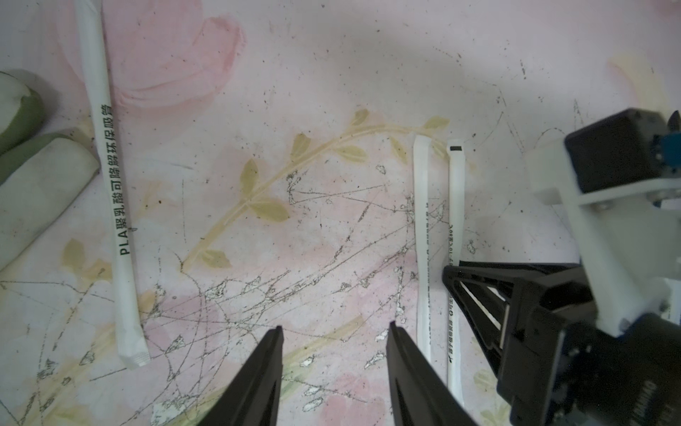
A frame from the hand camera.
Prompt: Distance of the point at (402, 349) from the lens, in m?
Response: The camera is 0.081m from the point at (402, 349).

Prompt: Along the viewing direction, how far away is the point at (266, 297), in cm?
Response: The point at (266, 297) sits about 17.7cm away.

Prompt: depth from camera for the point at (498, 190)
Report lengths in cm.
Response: I'd estimate 23.5cm.

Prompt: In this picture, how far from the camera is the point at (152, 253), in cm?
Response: The camera is 16.1cm from the point at (152, 253).

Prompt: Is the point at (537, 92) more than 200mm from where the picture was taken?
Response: Yes.

